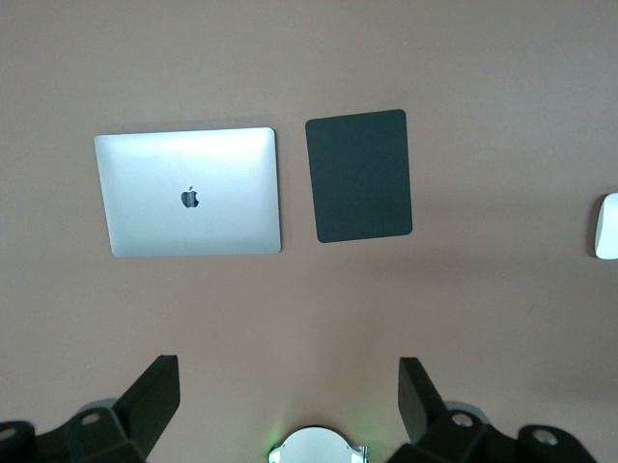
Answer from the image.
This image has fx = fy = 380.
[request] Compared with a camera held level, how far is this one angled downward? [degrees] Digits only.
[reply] 78
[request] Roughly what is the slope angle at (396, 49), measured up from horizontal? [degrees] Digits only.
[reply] 0
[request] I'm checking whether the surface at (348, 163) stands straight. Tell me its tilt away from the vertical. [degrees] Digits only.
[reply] 90
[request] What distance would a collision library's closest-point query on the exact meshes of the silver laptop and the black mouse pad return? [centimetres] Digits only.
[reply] 5.2
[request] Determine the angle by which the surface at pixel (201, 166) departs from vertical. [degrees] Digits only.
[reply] 89
